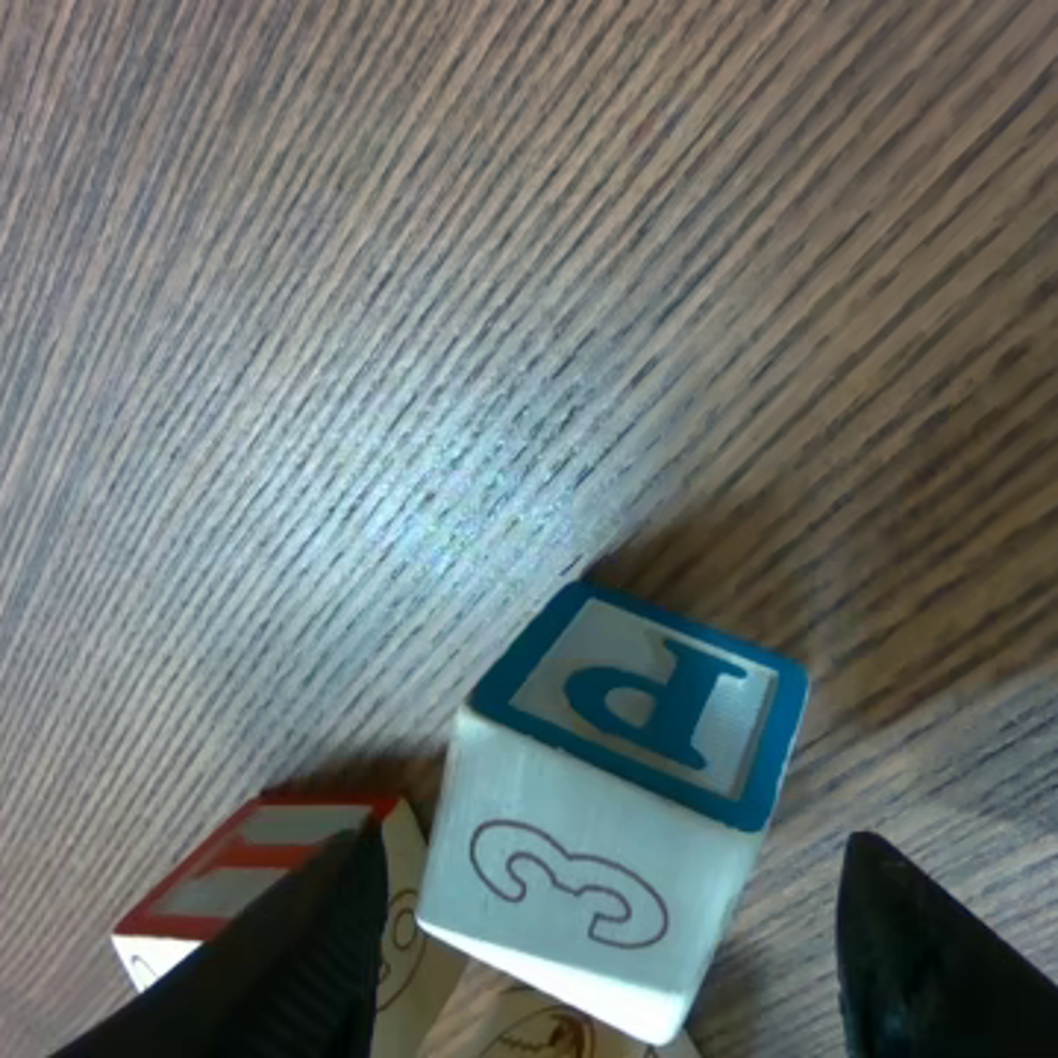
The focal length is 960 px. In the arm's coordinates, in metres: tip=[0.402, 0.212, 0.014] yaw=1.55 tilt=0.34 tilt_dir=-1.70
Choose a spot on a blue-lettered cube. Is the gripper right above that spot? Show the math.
Blue-lettered cube: pixel (624, 739)
Going straight down, the gripper lands at: (608, 876)
Gap right in the image ≈ 0.002 m
Gap up in the image ≈ 0.018 m
Image right, in the arm's axes = (cos(yaw), sin(yaw)) = (cos(1.55), sin(1.55)) = (0.021, 1.000)
Image up, in the arm's axes = (-sin(yaw), cos(yaw)) = (-1.000, 0.021)
Move = gap right · image right + gap up · image up = 0.002 · (0.021, 1.000) + 0.018 · (-1.000, 0.021) = (-0.018, 0.002) m
Goal = tip + move = (0.402, 0.212) + (-0.018, 0.002) = (0.384, 0.214) m
Distance to move = √((-0.018)² + 0.002²) = 0.018 m
Lined up (within 0.02 m)? 0.018 < 0.02, so yes
